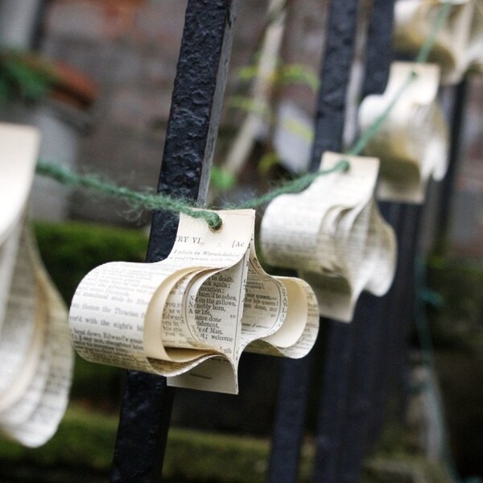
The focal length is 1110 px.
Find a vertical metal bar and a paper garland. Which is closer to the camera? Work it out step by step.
Vertical metal bar: pixel (396, 312), depth: about 88.1 cm
Paper garland: pixel (192, 309), depth: about 40.7 cm
Compare the depths: 40.7 < 88.1
Closer to the camera: paper garland
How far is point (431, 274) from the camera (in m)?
1.046
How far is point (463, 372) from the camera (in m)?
1.009
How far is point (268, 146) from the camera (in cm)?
111.6
